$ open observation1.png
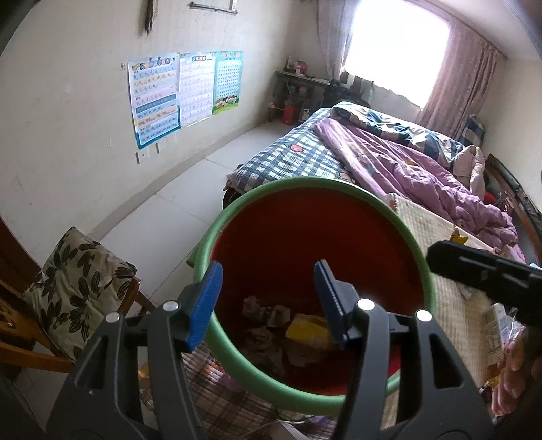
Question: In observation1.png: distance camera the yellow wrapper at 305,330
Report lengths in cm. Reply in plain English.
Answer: The distance from the camera to the yellow wrapper at 305,330 is 25.0 centimetres.

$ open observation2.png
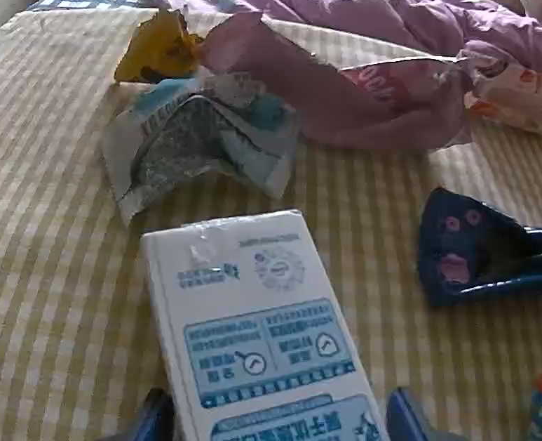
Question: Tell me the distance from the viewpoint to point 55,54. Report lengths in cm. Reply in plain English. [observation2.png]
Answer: The image puts point 55,54 at a depth of 24.3 centimetres.

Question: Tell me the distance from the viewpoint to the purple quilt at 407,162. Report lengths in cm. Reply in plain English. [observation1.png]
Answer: The purple quilt at 407,162 has a depth from the camera of 126.4 centimetres.

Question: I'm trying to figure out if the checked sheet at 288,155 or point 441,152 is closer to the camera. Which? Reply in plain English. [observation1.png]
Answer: Between the checked sheet at 288,155 and point 441,152, the one closer to the camera is the checked sheet at 288,155.

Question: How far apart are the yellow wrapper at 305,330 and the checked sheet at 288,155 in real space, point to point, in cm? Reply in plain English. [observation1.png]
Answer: From the yellow wrapper at 305,330 to the checked sheet at 288,155 it is 92.0 centimetres.

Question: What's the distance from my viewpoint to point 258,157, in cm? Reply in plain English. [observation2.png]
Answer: The camera sees point 258,157 at a depth of 17.3 centimetres.

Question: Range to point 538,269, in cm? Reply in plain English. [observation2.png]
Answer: The camera sees point 538,269 at a depth of 15.8 centimetres.

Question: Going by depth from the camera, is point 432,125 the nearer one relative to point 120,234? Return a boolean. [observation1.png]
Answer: false

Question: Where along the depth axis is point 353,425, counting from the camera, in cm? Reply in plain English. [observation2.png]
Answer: Point 353,425 sits 9.9 centimetres from the camera.

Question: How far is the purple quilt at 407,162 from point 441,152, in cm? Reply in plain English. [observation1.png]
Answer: The straight-line distance between the purple quilt at 407,162 and point 441,152 is 50.8 centimetres.

